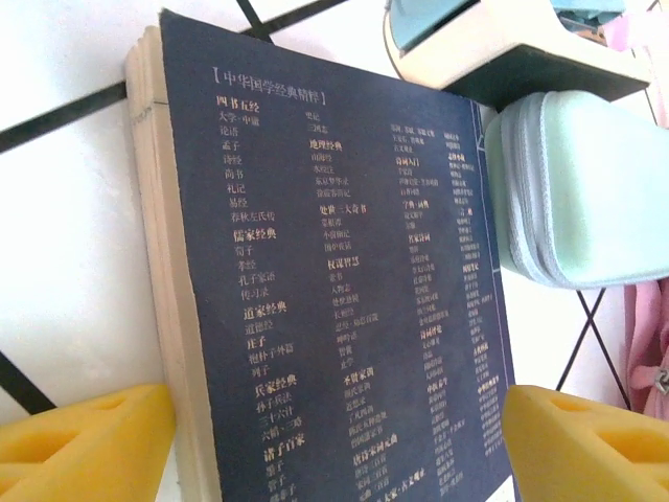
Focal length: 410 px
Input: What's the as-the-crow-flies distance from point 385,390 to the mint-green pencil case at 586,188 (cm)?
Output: 10.2 cm
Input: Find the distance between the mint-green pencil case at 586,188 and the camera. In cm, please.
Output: 14.5 cm
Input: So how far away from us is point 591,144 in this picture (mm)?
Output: 152 mm
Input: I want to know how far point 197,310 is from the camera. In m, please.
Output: 0.085 m
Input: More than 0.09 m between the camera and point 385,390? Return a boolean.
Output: true
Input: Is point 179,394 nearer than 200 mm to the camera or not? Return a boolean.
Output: true
